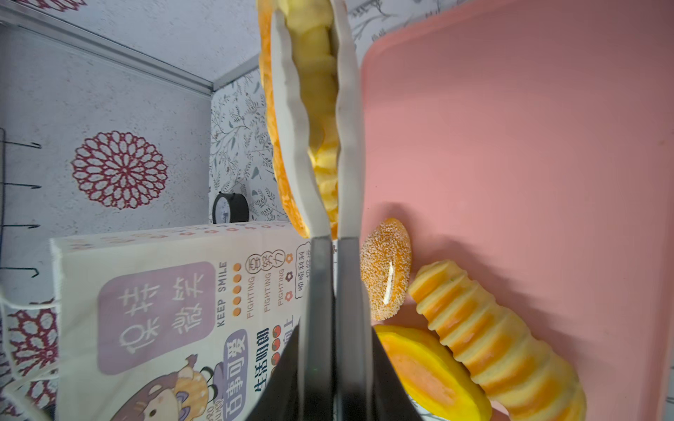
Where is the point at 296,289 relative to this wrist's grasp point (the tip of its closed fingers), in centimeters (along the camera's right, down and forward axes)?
(-5.3, 6.2, 23.6)

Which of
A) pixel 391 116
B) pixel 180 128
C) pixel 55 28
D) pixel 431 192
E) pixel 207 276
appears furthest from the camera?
pixel 180 128

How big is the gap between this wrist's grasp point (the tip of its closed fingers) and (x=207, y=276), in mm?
190

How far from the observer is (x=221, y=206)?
512mm

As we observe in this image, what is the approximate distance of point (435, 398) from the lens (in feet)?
0.73

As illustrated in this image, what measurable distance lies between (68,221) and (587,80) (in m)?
0.83

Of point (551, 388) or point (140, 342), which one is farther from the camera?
point (140, 342)

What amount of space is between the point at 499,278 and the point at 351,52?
0.24m

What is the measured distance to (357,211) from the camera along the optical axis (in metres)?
0.07

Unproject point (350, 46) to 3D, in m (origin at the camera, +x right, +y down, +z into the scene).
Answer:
(0.006, -0.054, 0.085)

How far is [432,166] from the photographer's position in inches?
10.35

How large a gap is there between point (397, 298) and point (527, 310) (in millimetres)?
113

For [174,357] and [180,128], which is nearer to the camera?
[174,357]

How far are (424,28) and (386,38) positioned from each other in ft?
0.15

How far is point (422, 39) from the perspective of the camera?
27.0 centimetres

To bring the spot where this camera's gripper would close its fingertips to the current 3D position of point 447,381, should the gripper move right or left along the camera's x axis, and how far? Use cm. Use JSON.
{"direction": "right", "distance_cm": 10.4}

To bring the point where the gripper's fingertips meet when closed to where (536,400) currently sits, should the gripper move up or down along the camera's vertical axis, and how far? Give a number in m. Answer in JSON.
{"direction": "down", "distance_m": 0.087}

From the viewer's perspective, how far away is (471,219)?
239mm

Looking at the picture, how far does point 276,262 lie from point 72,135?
54.8 cm

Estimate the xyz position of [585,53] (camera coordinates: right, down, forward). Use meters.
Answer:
(0.202, -0.114, 0.189)

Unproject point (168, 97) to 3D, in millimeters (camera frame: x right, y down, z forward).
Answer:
(-436, -264, 616)

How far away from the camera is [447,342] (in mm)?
219

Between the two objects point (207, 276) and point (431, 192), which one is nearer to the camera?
point (207, 276)

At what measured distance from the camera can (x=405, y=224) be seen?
11.07 inches

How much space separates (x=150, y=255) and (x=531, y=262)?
0.33m

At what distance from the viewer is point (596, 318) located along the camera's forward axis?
18.5cm

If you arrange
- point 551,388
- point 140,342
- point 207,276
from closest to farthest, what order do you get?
1. point 551,388
2. point 140,342
3. point 207,276
